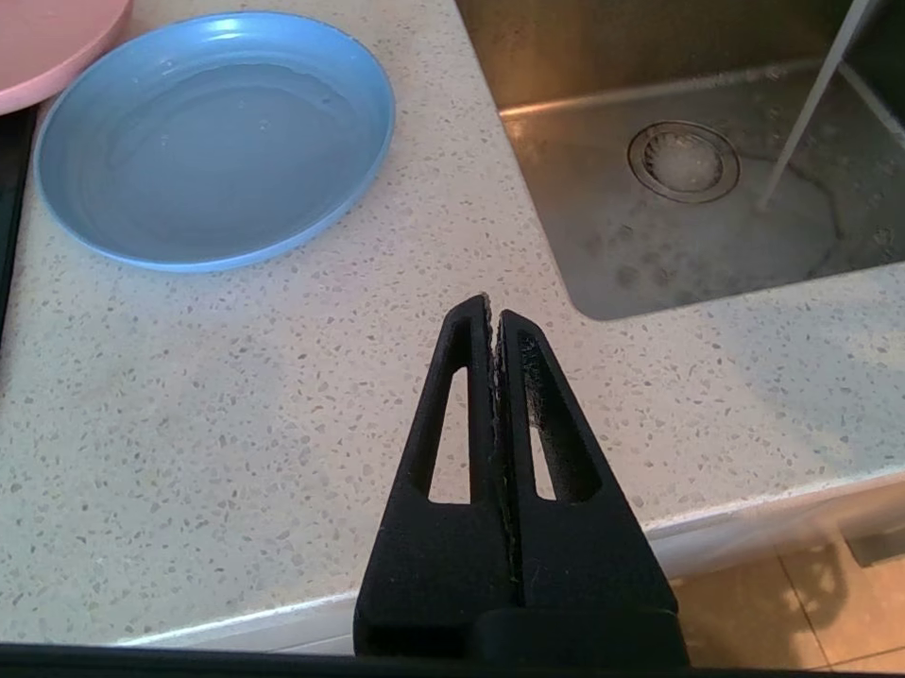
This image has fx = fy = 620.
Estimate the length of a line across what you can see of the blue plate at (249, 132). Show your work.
Real span ≈ 20.4 cm
Edges: (39, 192), (392, 93)
Span in pixels = √((392 - 39)² + (192 - 93)²) = 367 px
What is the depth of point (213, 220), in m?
0.352
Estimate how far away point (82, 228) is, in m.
0.327
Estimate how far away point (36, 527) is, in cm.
28.0
